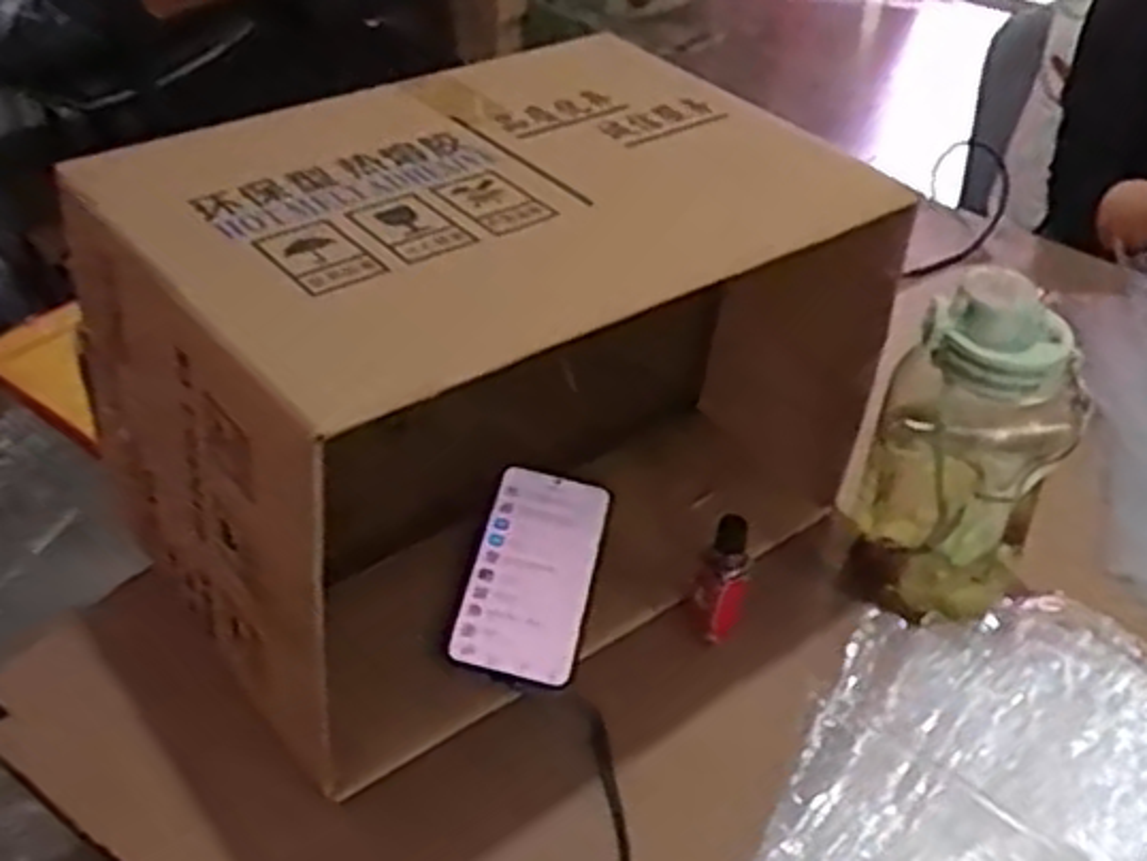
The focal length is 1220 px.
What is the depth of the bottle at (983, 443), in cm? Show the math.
Edge pixels: (1040, 288), (891, 610)
Physical size across the line of sight ≈ 21.2 cm
Apparent size = sqrt((1040 - 891)^2 + (610 - 288)^2) = 355 px
Depth = focal length * physical size / apparent size = 1220 * 21.2 / 355 = 72.9 cm
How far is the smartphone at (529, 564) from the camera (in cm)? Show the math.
Edge pixels: (558, 475), (508, 679)
Physical size across the line of sight ≈ 12.9 cm
Apparent size = sqrt((558 - 508)^2 + (679 - 475)^2) = 210 px
Depth = focal length * physical size / apparent size = 1220 * 12.9 / 210 = 74.9 cm
